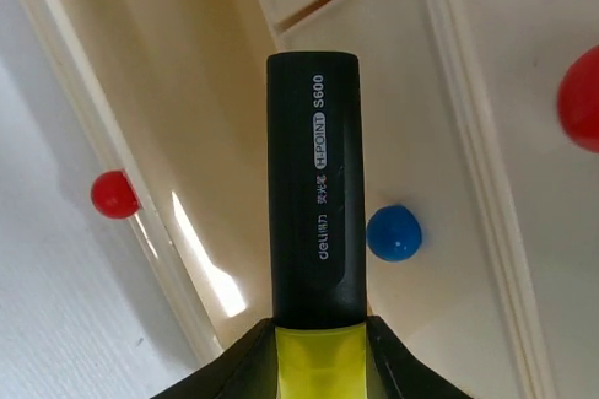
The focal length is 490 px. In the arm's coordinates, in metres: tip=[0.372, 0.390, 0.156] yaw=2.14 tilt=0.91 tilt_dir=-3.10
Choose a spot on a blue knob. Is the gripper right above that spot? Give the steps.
Blue knob: at (394, 231)
Spot straight below the gripper: (322, 326)
Gap right in the picture ≈ 0.029 m
Gap up in the picture ≈ 0.028 m
Picture right, in the arm's axes = (cos(yaw), sin(yaw)) = (cos(2.14), sin(2.14)) = (-0.539, 0.842)
Picture up, in the arm's axes = (-sin(yaw), cos(yaw)) = (-0.842, -0.539)
Move = gap right × picture right + gap up × picture up = 0.029 × (-0.539, 0.842) + 0.028 × (-0.842, -0.539) = (-0.039, 0.009) m
Target = tip + move = (0.372, 0.390) + (-0.039, 0.009) = (0.333, 0.399) m
Distance to move = √((-0.039)² + 0.009²) = 0.040 m
Lined up (within 0.02 m)? 0.040 ≥ 0.02, so no
